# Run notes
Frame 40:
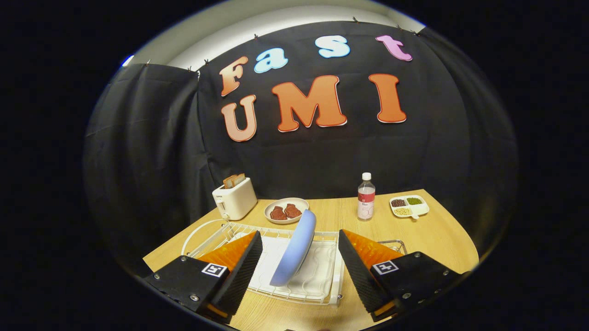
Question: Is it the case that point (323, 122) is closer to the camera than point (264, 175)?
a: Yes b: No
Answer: a

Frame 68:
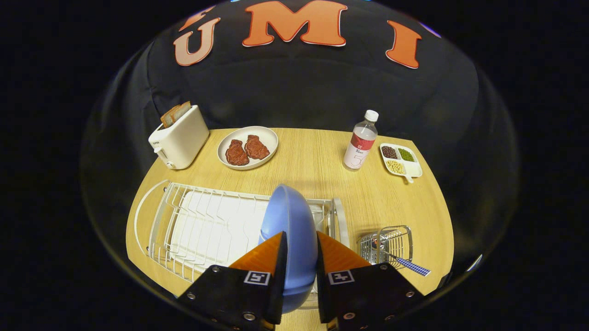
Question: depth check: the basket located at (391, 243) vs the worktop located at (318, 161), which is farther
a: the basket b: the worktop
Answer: b

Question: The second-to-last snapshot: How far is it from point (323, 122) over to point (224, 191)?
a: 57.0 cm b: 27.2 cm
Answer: a

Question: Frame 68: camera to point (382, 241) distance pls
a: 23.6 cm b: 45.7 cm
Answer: a

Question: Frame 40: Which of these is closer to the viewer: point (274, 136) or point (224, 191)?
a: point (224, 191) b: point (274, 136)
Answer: a

